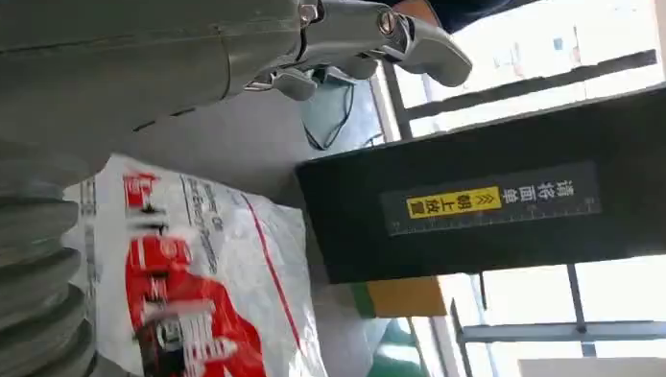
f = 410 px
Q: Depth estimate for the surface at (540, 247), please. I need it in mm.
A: 387 millimetres
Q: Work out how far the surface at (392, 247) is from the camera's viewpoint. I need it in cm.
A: 46.2 centimetres
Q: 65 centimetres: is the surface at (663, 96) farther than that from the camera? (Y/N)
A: N
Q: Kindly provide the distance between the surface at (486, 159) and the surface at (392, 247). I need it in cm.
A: 14.5 centimetres
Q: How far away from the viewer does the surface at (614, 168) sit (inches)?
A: 13.3 inches
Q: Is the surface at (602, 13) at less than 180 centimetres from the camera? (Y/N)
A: N
